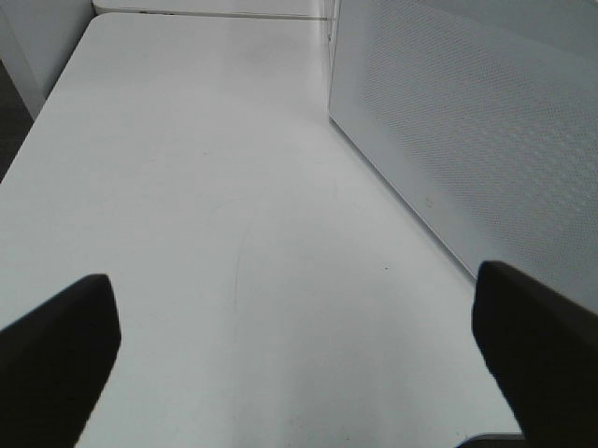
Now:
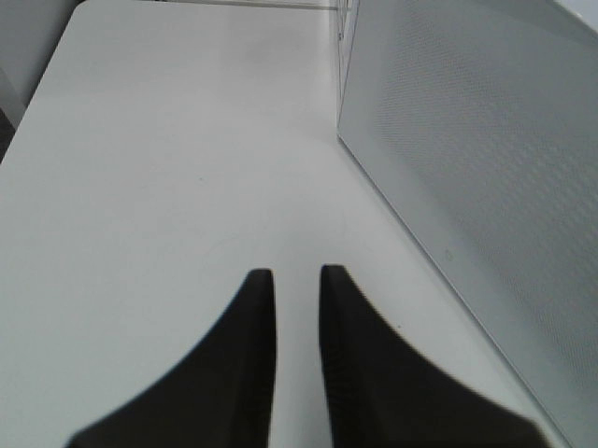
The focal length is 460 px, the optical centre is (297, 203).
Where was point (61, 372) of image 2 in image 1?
hidden
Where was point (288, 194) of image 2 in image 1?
[284, 165]
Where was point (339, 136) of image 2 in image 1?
[330, 117]
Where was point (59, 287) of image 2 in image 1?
[75, 241]
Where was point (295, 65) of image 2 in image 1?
[289, 64]
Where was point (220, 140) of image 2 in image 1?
[221, 123]
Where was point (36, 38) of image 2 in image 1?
[57, 42]
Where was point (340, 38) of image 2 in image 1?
[329, 39]
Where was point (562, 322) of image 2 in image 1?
[527, 234]
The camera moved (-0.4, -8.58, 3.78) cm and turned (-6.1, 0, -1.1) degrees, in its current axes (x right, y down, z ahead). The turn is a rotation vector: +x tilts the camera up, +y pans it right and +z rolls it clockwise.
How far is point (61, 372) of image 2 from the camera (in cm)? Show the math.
Same point in image 1: hidden, so can't triangulate
Depth by eye ≈ 35.7 cm
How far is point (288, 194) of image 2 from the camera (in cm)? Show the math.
Same point in image 1: (284, 165)
Lens distortion: small
Corrected for the turn = (284, 165) rotated by (6.1, 0, 1.1) degrees = (285, 115)
Parallax in y = 115 − 194 = -79 px
Pixels from centre = 115 − 203 = -88 px
Depth = (focal length × move down − pixels from centre × move ahead) / parallax = (460 × (-8.58) − (-88) × 3.78) / (-79) = (-3946.8 − (-332.64)) / (-79) = -3614.16 / (-79) = 45.7 cm
